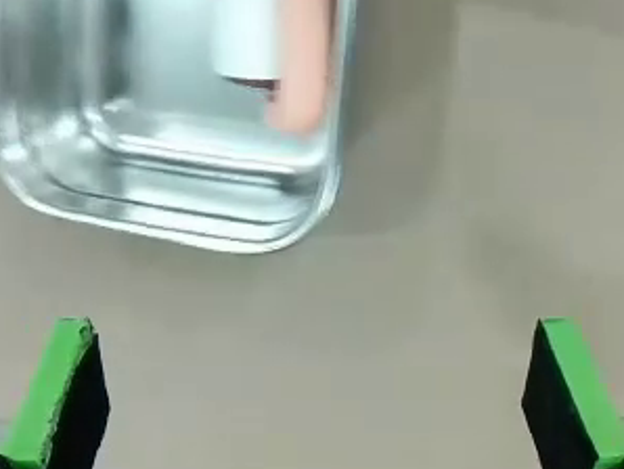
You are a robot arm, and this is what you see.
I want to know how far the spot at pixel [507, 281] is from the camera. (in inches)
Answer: ~11.2 in
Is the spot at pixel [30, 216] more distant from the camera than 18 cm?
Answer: yep
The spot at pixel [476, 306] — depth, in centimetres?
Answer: ~29.2 cm
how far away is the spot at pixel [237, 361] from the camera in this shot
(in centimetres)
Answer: ~33.0 cm
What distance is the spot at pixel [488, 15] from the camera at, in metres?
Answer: ~0.251 m
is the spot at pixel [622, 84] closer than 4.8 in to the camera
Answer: nope
